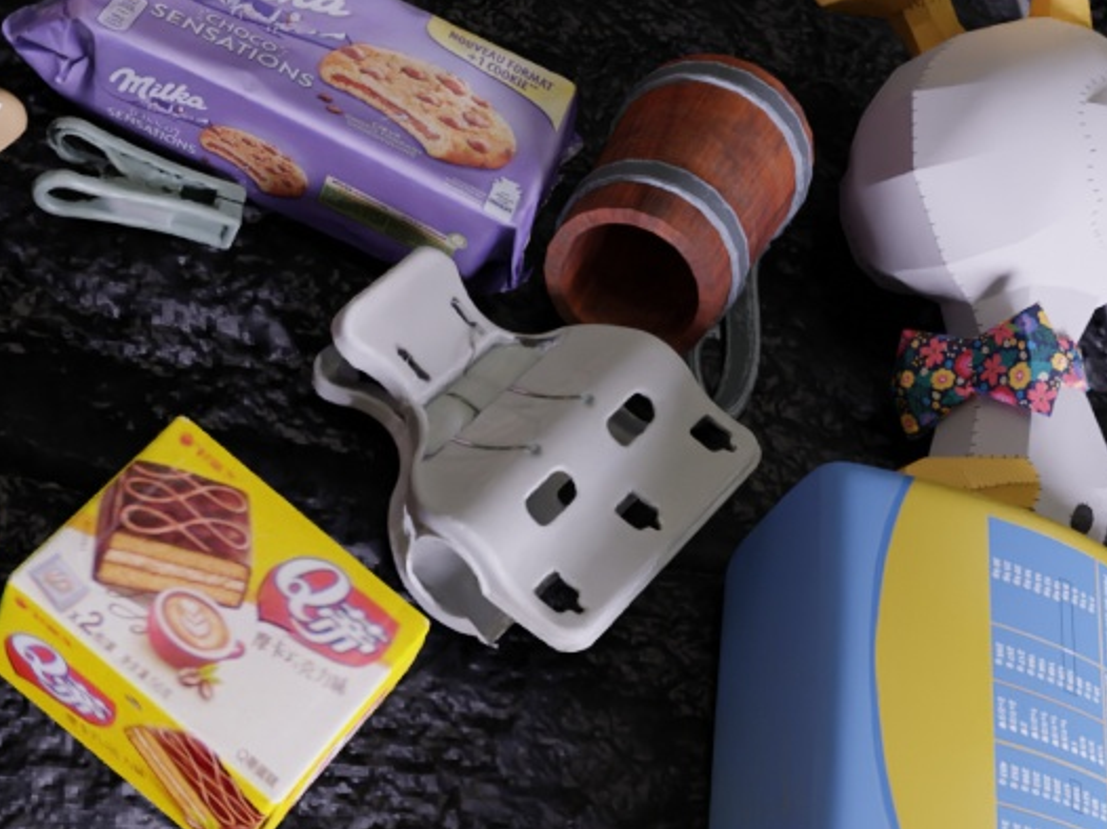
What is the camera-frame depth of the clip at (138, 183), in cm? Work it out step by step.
Edges: (39, 175), (239, 231)
Actual size across the line of sight ≈ 7.5 cm
Size in pixels = √((239 − 39)² + (231 − 175)²) = 208 px
Focal length ≈ 1930 px
Distance = focal length × actual size ÷ size in pixels = 1930 × 7.5 ÷ 208 = 69.6 cm
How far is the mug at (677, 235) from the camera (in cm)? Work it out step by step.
Edges: (771, 75), (643, 332)
Actual size across the line of sight ≈ 11.1 cm
Size in pixels = √((771 − 643)² + (332 − 75)²) = 287 px
Distance = focal length × actual size ÷ size in pixels = 1930 × 11.1 ÷ 287 = 74.6 cm
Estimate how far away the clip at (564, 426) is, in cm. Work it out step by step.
Edges: (353, 299), (655, 578)
Actual size across the line of sight ≈ 14.6 cm
Size in pixels = √((655 − 353)² + (578 − 299)²) = 411 px
Distance = focal length × actual size ÷ size in pixels = 1930 × 14.6 ÷ 411 = 68.6 cm
